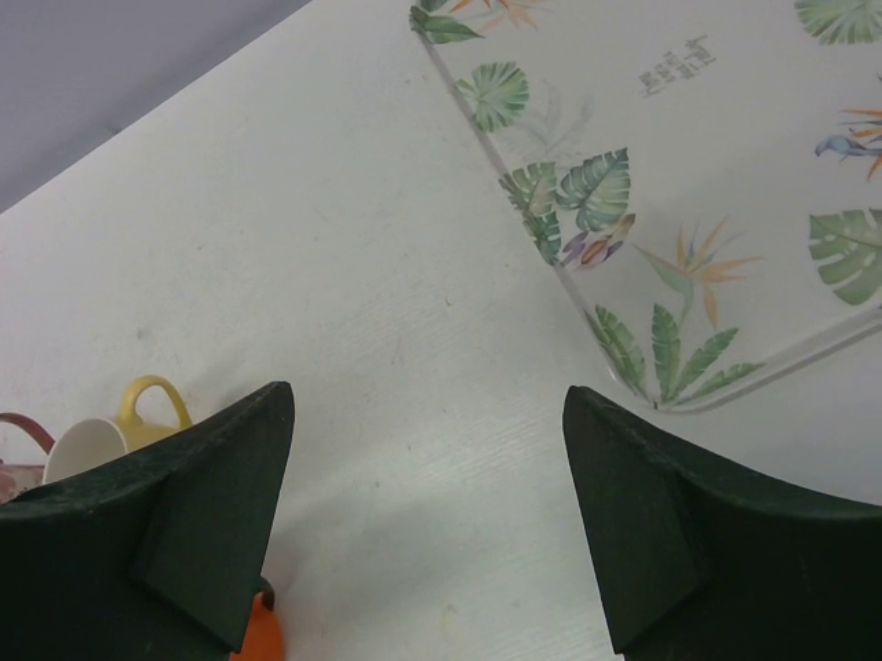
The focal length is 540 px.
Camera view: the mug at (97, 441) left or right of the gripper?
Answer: left
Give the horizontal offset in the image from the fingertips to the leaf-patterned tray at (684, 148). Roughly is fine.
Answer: right by 0.18 m
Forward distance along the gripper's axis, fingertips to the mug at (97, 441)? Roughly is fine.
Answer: about 0.12 m
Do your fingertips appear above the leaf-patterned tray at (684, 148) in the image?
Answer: no
